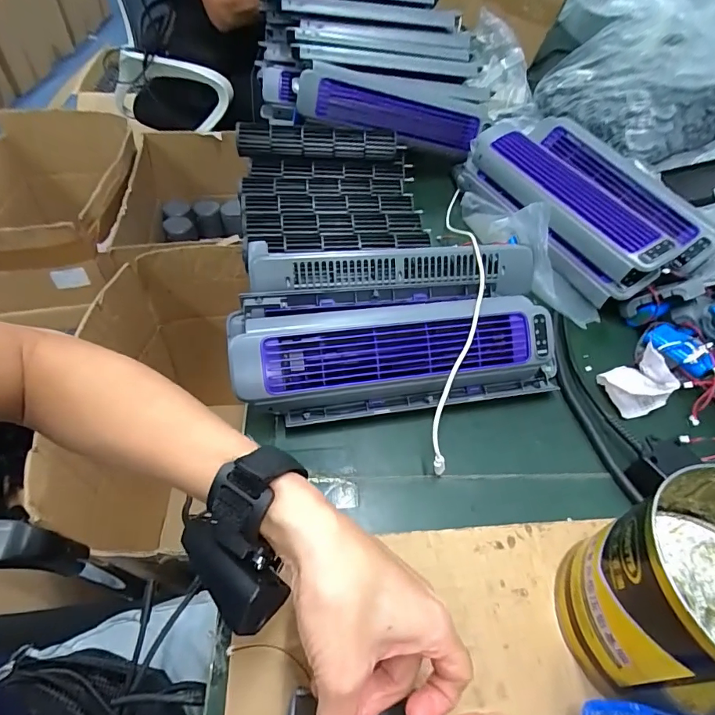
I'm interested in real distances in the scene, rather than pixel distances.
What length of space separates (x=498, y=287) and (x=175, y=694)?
453 mm

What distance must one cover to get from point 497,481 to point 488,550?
0.213 ft

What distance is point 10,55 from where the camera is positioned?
1749 millimetres

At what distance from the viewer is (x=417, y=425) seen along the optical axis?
411 millimetres

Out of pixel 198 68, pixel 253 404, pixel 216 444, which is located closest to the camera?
pixel 216 444

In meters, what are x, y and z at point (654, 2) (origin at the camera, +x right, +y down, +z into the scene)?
(0.382, -0.456, 0.569)

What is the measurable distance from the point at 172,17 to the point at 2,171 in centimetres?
56.4

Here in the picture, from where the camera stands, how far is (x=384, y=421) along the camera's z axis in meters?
0.412

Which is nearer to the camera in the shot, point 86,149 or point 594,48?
point 594,48

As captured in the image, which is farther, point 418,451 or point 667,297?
point 667,297

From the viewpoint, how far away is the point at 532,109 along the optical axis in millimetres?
720

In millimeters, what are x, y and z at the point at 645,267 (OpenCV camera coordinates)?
(312, -97, 478)

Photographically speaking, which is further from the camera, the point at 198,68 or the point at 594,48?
the point at 198,68

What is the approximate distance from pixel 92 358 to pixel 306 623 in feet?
0.629

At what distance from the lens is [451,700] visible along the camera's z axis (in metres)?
0.232

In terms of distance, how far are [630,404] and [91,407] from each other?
0.461 metres

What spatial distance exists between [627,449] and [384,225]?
36.5cm

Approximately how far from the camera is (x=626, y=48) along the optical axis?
0.639 meters

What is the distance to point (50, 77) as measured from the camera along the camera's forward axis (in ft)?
6.067

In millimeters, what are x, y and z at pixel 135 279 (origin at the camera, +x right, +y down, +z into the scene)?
(-427, -150, 852)

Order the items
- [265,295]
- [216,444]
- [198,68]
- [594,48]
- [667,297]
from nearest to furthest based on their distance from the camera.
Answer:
[216,444], [265,295], [667,297], [594,48], [198,68]

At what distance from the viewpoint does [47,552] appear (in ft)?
1.330

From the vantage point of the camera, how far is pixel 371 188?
60.9 centimetres
